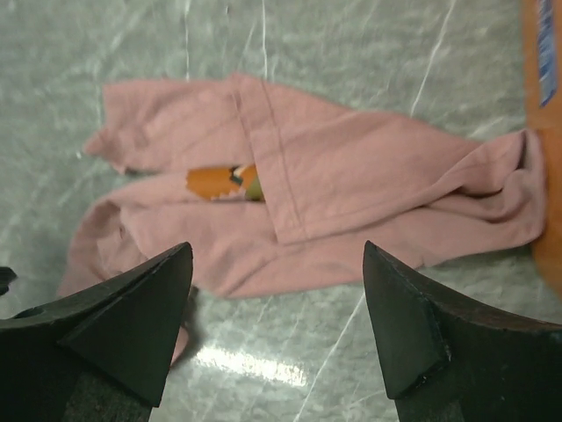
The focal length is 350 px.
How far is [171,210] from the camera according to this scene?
1.069 ft

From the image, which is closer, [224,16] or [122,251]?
[122,251]

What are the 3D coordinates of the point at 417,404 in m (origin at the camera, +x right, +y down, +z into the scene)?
(0.033, 0.049, 0.086)

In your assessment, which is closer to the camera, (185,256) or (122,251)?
(185,256)

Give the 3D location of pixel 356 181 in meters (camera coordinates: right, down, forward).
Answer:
(0.058, -0.023, 0.290)

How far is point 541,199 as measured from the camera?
0.795 feet

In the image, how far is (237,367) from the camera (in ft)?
1.091

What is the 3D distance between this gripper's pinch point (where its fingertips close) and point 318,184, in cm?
15.6

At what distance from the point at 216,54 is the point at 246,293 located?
275 mm

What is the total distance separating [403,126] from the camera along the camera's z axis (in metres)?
0.306

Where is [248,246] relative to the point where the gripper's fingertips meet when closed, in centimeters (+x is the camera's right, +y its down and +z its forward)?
(-3.2, 1.7, 18.3)

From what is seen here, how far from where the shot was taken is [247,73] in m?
0.387

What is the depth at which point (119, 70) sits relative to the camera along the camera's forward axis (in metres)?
0.438

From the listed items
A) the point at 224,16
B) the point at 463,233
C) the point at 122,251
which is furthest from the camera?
the point at 224,16

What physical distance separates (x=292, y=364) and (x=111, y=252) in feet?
0.753

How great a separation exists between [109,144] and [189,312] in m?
0.226

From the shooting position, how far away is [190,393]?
0.340m

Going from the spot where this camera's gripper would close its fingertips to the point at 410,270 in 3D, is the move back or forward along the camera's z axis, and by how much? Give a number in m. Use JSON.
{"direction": "back", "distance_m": 0.038}

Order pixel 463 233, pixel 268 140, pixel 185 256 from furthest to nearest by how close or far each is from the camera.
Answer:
pixel 268 140 → pixel 463 233 → pixel 185 256

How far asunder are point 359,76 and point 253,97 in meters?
0.110

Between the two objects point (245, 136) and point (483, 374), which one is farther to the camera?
point (245, 136)

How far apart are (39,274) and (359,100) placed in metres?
0.424

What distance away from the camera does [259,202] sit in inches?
12.71

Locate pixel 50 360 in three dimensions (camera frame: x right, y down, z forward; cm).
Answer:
(-4.3, 2.8, 6.2)

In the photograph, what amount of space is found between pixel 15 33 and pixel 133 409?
0.625 metres

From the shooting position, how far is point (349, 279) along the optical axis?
319 millimetres

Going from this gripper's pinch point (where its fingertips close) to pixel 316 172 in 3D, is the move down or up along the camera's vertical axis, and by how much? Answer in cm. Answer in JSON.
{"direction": "up", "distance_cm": 5.0}
